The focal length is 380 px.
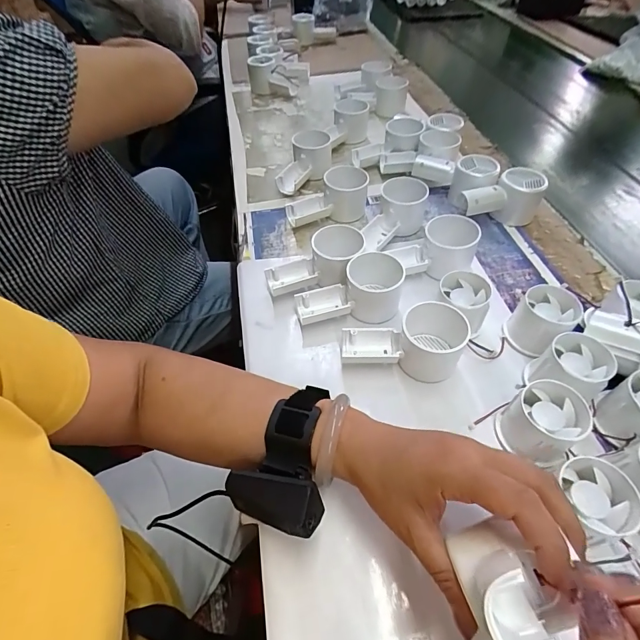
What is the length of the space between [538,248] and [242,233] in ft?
1.27

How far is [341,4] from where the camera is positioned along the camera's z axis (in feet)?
3.45

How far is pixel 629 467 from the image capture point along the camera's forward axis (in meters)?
0.28

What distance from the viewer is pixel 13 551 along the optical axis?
177 millimetres

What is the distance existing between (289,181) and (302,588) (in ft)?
1.62

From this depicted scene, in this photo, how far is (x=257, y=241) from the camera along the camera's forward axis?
0.51 m

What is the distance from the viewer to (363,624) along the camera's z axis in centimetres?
25.4

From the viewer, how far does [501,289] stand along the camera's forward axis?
44.5 cm

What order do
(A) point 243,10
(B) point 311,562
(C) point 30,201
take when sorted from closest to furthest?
(B) point 311,562 < (C) point 30,201 < (A) point 243,10

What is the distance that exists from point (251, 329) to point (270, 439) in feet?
0.53

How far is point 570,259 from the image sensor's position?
1.543 ft

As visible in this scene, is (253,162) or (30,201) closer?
(30,201)

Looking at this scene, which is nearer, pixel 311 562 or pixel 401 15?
pixel 311 562

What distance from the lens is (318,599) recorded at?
25.9 cm

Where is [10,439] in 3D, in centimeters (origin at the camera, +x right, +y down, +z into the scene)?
(-15.9, 6.1, 19.6)

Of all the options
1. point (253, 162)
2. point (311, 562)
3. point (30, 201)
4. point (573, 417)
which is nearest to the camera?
point (311, 562)

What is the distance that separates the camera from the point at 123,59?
1.373ft

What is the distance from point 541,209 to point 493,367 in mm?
277

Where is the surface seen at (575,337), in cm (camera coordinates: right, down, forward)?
(23.1, 1.5, 34.6)

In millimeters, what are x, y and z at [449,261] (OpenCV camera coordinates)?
(150, -69, 444)

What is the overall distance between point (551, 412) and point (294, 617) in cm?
24.4

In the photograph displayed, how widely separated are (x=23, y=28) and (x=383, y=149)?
1.482ft

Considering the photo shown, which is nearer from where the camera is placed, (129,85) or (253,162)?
(129,85)
